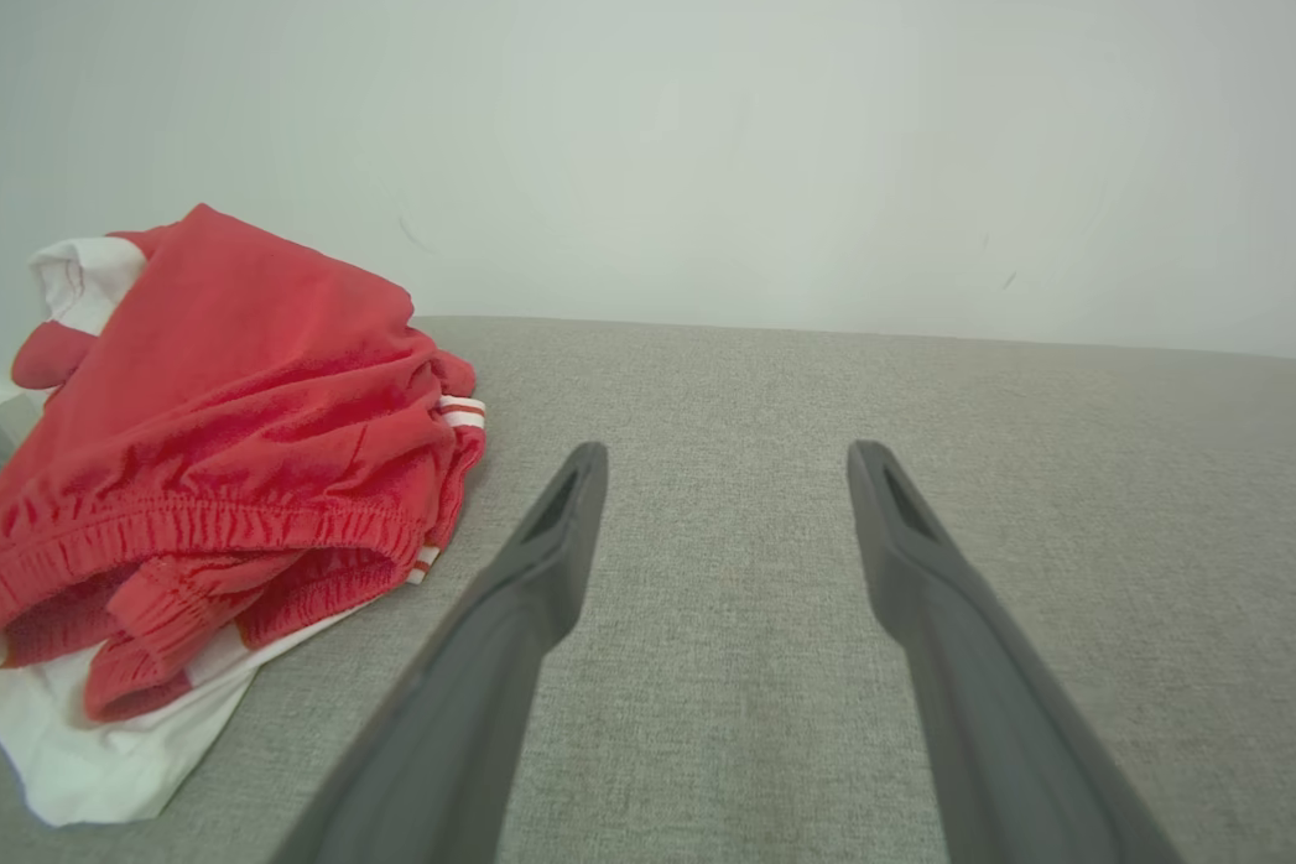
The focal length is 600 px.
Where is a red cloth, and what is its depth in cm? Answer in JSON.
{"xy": [227, 490], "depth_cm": 19.3}
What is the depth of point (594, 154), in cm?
55.1
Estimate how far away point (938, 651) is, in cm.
7.2
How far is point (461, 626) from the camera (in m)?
0.071
